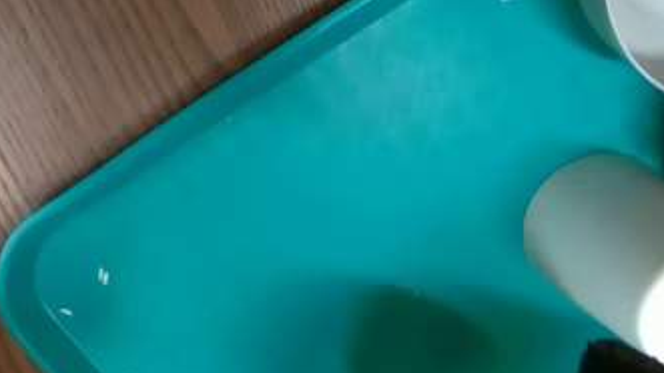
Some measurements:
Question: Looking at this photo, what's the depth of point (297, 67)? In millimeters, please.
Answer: 292 millimeters from the camera.

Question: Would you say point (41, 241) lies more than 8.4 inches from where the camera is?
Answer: yes

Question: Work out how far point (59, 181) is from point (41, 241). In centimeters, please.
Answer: Just about 3.0 centimeters.

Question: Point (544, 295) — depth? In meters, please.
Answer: It's roughly 0.354 meters from the lens.

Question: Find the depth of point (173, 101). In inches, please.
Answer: 11.5 inches or so.

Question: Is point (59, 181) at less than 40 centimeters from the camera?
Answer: yes

